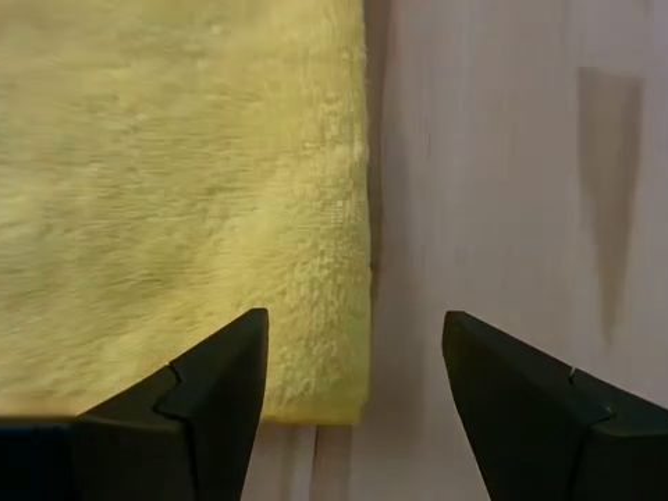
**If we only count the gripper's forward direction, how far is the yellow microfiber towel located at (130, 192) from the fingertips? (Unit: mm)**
55

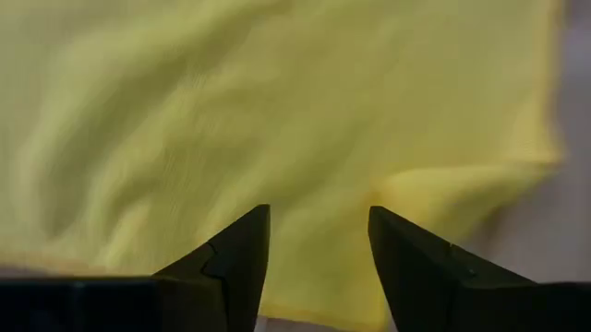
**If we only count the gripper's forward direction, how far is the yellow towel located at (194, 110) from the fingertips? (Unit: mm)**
44

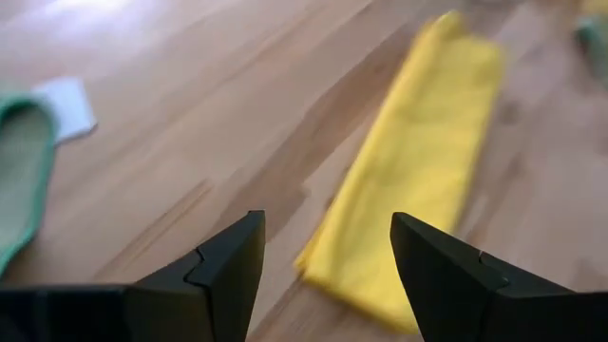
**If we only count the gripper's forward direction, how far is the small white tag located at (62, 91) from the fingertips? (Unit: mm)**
134

